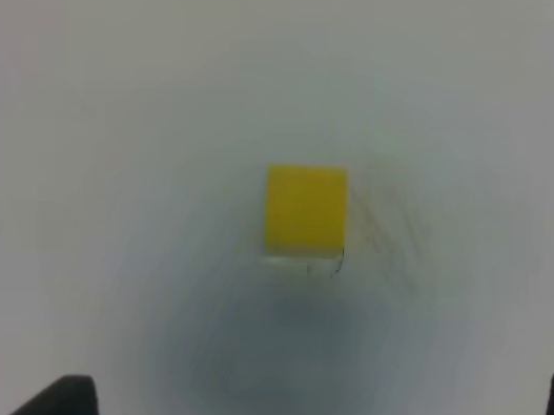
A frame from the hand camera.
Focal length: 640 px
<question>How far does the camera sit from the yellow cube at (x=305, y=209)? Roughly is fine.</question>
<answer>32 centimetres</answer>
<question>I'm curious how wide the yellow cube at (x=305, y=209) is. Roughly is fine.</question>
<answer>4 centimetres</answer>
